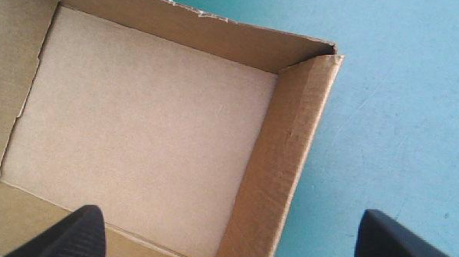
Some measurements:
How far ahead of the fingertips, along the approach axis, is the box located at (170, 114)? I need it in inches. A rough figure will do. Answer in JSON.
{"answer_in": 9}
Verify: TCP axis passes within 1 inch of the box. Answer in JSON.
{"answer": false}
